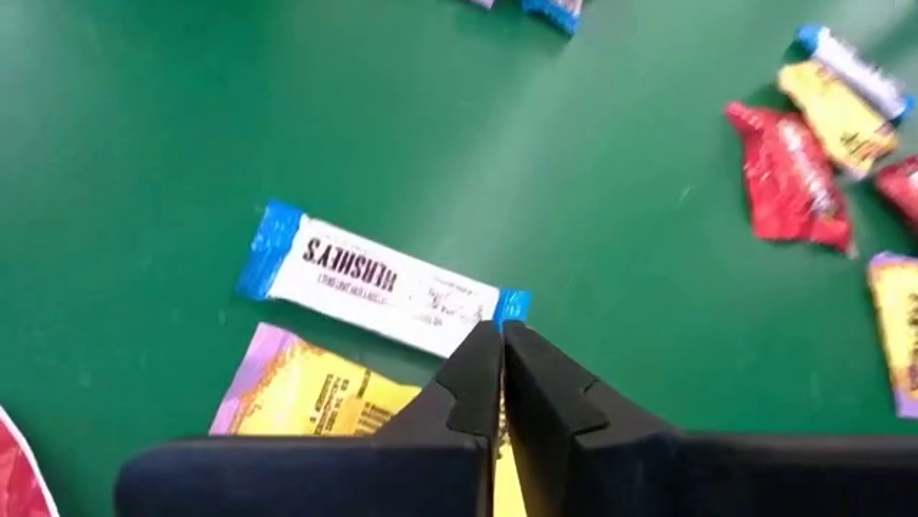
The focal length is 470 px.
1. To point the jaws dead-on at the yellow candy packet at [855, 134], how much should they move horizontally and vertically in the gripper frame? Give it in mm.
222mm right; 34mm up
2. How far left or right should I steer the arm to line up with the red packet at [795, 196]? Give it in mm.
161mm right
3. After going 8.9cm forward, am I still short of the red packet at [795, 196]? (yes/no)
Yes
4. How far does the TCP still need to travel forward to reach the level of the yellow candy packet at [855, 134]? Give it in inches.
7.3in
